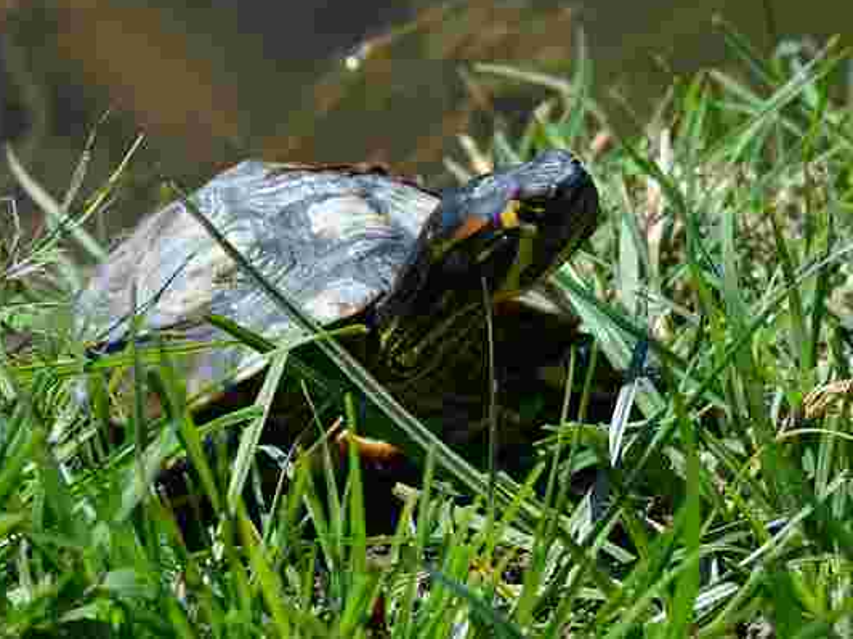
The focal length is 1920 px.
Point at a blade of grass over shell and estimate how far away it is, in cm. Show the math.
Location: (396, 407)
Endpoints: (169, 183), (608, 590)
Apparent size = √((608 - 169)² + (590 - 183)²) = 599 px
Real size ≈ 27.0 cm
Depth = focal length · real size / apparent size = 1920 · 27.0 / 599 = 86.5 cm
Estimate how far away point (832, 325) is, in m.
1.026
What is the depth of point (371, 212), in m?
1.121
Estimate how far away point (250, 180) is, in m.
1.185
